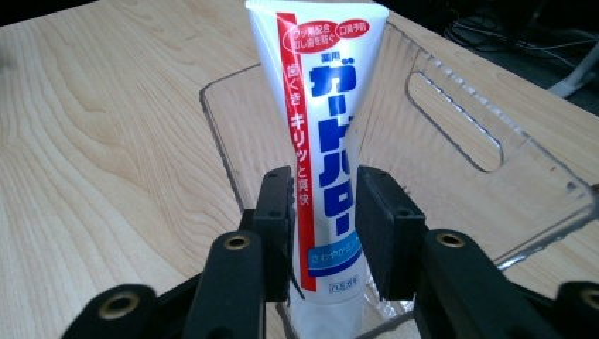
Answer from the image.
How far is point (x=20, y=103) from where the picture was taken? I need it in mm. Roughly is fine.
Answer:
I'd say 281 mm.
Based on this photo, what's the distance between point (x=23, y=139) and point (x=20, y=103)? I need it in mm. Roughly is fine.
Answer:
I get 51 mm.
What's the spatial distance between point (x=497, y=38) and point (x=143, y=140)? I need it in mm. Roughly is fine.
Answer:
About 1713 mm.
At what distance from the camera does point (x=497, y=38) appear? I need it in mm. Roughly is fine.
Answer:
1442 mm, roughly.
